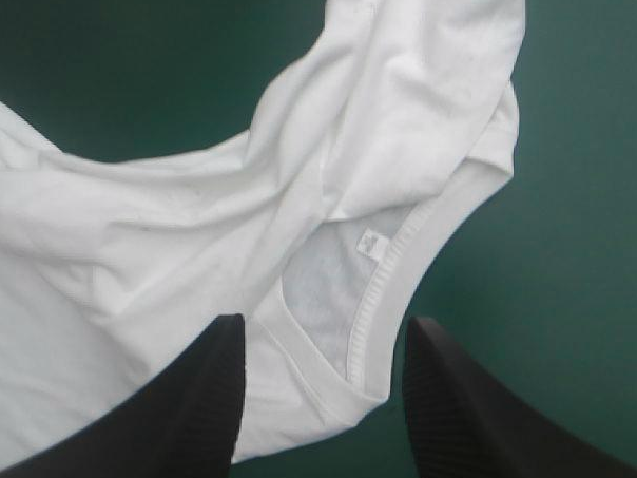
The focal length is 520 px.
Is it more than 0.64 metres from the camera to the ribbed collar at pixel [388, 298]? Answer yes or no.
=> no
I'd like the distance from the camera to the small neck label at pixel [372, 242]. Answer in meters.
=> The photo places the small neck label at pixel [372, 242] at a depth of 0.309 metres.
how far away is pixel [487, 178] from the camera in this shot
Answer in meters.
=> Seen from the camera, pixel [487, 178] lies at a depth of 0.297 metres.
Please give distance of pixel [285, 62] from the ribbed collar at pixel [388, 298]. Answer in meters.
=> distance from pixel [285, 62] to the ribbed collar at pixel [388, 298] is roughly 0.161 metres
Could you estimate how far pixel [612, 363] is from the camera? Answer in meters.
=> Pixel [612, 363] appears at a camera distance of 0.282 metres.
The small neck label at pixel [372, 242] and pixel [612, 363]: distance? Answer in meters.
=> As the crow flies, the small neck label at pixel [372, 242] to pixel [612, 363] is 0.141 metres.
